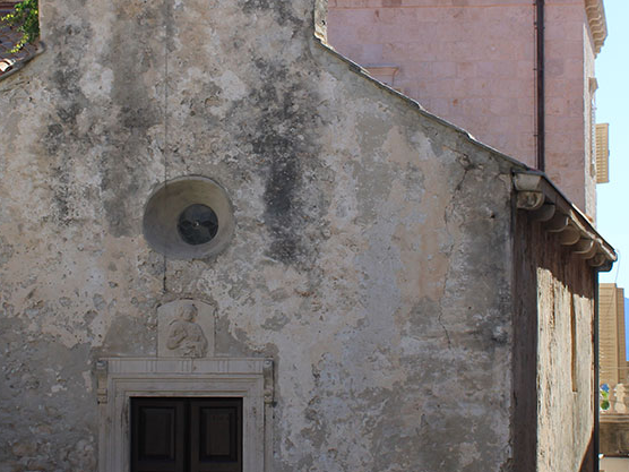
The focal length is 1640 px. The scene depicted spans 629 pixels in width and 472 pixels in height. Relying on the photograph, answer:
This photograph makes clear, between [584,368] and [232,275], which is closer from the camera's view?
[232,275]

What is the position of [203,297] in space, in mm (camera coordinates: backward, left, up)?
(-14098, 955, -521)

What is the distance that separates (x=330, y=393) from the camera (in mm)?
13777

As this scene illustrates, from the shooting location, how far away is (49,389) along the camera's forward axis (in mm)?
14223

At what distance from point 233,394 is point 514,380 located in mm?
2369

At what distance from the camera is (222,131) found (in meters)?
14.2

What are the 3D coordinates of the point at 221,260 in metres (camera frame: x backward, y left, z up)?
(-14.09, 0.80, -0.21)

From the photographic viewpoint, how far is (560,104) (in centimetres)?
2422

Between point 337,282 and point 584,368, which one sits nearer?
point 337,282

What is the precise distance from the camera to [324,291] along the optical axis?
13.9 metres

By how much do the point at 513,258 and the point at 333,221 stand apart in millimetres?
1538

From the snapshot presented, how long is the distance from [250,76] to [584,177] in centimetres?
1076

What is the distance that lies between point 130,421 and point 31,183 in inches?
88.6

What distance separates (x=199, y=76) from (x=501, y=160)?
274cm

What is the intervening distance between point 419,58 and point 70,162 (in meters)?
10.6

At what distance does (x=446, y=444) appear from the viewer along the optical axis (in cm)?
1353

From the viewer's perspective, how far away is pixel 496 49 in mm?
24154

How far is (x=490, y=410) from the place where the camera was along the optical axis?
13.5 m

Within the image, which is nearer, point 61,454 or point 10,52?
point 61,454

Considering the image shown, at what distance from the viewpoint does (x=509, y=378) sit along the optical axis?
44.2 feet

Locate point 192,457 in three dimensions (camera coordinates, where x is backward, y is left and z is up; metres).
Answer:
(-14.20, 1.05, -1.90)
